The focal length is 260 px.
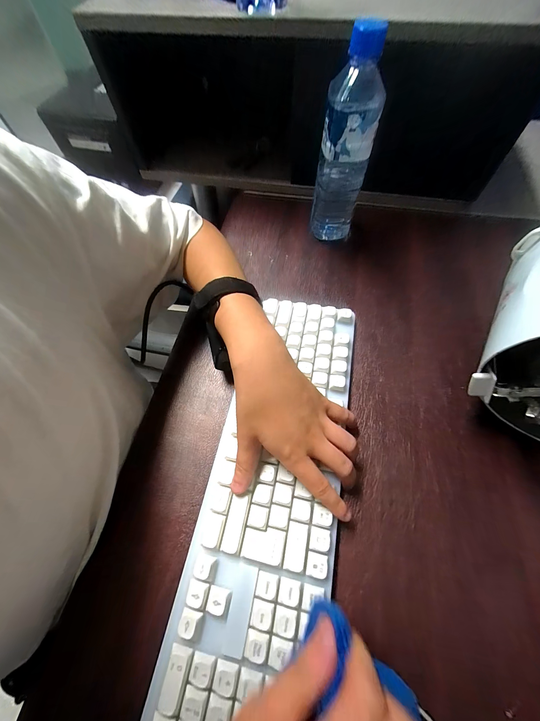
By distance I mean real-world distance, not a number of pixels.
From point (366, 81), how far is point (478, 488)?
0.45m

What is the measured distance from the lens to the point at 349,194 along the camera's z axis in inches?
14.66

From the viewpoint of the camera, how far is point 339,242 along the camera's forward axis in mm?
429

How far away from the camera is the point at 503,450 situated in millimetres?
286

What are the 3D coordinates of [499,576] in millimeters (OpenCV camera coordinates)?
(203, 191, 231)

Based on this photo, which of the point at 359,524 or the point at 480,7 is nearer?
the point at 359,524

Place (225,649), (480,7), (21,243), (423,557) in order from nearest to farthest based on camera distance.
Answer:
(21,243) → (225,649) → (423,557) → (480,7)

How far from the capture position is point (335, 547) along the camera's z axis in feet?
0.77

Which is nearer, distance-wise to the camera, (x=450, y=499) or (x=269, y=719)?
(x=269, y=719)

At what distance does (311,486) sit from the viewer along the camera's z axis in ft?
0.74

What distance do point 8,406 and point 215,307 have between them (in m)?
0.17

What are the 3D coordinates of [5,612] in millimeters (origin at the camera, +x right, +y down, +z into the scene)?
(-172, 164, 170)

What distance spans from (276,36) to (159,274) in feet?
1.10

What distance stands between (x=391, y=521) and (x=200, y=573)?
18.4cm

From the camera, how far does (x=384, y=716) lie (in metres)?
0.12

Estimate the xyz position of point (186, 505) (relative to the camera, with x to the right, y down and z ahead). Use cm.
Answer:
(-8.5, 14.8, 26.6)

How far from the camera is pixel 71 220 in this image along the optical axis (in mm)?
204

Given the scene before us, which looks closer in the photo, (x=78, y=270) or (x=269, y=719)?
(x=269, y=719)

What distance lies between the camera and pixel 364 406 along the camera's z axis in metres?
0.31

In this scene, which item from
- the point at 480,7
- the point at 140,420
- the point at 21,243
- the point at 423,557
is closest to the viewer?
the point at 21,243

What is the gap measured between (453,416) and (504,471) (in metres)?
0.07

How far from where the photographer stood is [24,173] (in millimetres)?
178

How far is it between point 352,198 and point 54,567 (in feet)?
1.71
